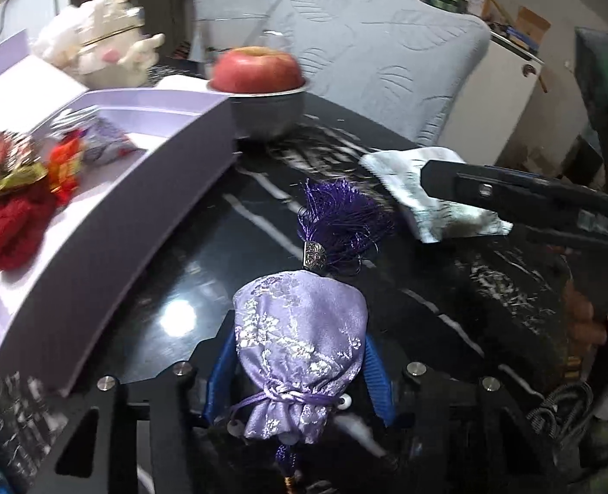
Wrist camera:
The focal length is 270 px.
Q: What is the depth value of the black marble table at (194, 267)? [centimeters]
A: 14.7 cm
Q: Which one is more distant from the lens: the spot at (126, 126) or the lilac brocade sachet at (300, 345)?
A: The spot at (126, 126)
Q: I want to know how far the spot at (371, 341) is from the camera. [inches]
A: 3.7 in
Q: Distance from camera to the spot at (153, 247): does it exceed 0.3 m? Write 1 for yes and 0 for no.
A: 0
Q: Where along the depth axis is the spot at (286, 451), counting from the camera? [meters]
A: 0.091 m
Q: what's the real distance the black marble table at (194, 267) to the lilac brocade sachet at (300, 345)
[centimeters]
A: 8.8 cm
